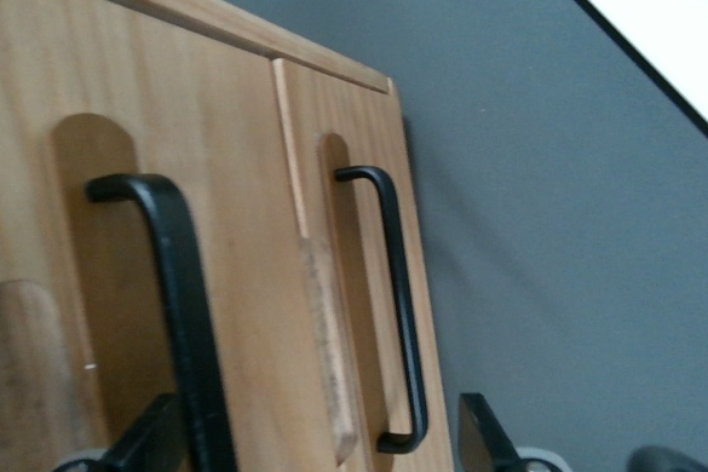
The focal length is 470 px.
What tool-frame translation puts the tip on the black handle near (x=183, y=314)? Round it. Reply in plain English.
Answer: To get to the black handle near (x=183, y=314): 3cm left, 4cm up and 3cm back.
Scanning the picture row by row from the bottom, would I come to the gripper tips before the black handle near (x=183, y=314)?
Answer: Yes.
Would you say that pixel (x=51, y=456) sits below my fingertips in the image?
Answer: Yes.
